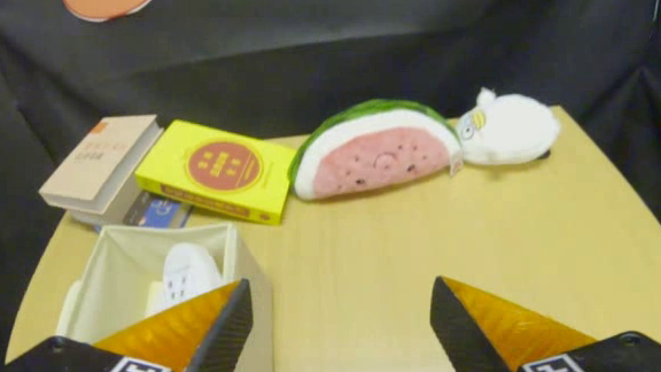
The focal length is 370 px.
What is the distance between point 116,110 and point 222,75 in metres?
0.317

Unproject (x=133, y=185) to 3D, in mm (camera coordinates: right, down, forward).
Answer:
(-356, 12, 606)

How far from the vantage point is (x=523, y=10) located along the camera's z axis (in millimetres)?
662

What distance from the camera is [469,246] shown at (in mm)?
521

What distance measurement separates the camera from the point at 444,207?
0.595m

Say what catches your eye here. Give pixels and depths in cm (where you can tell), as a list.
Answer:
- beige book (103, 163): 59.6 cm
- yellow book (219, 170): 62.3 cm
- open white storage box (124, 269): 45.1 cm
- white plush toy (510, 126): 56.6 cm
- watermelon-slice plush (374, 150): 58.3 cm
- white shoe (185, 272)

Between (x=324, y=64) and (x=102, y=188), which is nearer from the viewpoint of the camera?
(x=102, y=188)

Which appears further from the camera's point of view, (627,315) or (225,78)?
(225,78)

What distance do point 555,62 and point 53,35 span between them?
127.9 cm

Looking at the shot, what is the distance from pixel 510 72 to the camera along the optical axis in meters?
0.778

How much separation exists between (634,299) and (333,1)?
0.812 metres

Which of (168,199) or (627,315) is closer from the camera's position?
(627,315)

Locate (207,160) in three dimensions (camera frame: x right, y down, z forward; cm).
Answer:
(-21.9, -4.7, 63.1)

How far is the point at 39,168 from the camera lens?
84.3 cm

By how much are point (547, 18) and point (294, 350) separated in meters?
0.912

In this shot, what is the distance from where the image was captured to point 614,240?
0.452 m

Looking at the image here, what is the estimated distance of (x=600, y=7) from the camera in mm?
638

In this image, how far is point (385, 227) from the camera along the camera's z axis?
582 millimetres
